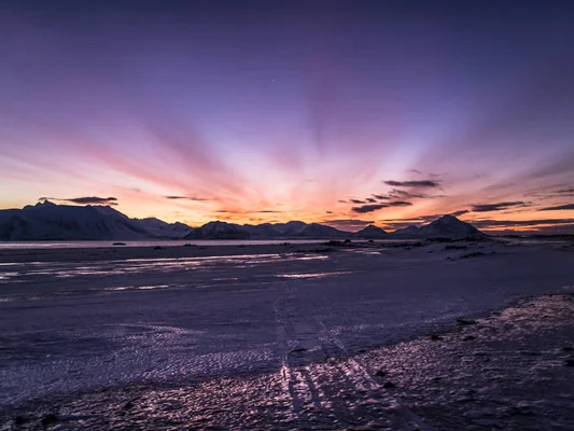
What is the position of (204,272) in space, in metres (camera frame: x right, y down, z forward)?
(-5.83, 4.00, 25.82)

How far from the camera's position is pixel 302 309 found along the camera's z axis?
11893 mm

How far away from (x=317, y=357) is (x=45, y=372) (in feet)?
15.6

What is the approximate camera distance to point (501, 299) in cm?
1281

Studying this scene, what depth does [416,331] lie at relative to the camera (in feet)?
28.3

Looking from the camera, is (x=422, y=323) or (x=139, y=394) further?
(x=422, y=323)

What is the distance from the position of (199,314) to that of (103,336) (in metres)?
3.04

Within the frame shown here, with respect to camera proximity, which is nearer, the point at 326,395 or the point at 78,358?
the point at 326,395

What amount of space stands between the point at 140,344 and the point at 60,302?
26.1ft

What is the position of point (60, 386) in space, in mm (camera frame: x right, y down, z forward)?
(-3504, 2651, 5697)

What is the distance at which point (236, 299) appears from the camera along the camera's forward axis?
14092mm

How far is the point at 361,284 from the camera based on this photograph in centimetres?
1782

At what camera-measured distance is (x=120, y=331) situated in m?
9.34

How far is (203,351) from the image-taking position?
7.43 metres

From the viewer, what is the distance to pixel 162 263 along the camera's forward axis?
3483 cm

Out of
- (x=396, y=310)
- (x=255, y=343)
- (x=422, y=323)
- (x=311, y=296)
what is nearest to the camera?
(x=255, y=343)

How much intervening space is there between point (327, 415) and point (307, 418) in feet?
0.85

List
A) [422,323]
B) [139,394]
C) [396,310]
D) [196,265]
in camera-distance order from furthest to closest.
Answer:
[196,265], [396,310], [422,323], [139,394]

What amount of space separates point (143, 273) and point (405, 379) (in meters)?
23.2

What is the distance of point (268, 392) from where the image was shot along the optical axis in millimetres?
5225

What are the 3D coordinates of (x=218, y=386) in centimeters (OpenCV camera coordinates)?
(-104, 259, 556)

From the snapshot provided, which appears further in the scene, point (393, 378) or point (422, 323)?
point (422, 323)

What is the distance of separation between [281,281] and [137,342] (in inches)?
474
